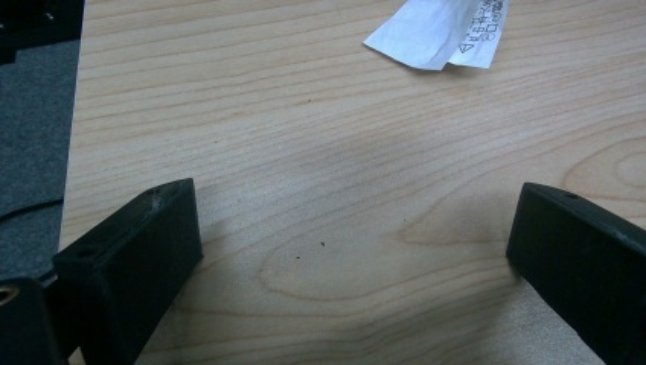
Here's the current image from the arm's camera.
**Question:** Which one is farther, camera-wise: point column 416, row 283 or point column 605, row 58?
**Answer:** point column 605, row 58

**Question:** What depth does the camera see point column 115, row 111 at?
**Answer:** roughly 12 cm

**Question:** Give me the range from the camera to point column 453, row 265.
**Answer:** roughly 10 cm

**Question:** What depth would a depth sensor at the camera report for point column 590, row 219?
**Answer:** roughly 7 cm

**Question:** Depth to point column 364, row 350, please.
**Answer:** roughly 9 cm

**Question:** I want to know how far point column 258, row 60 is from the camera.
**Answer:** roughly 13 cm

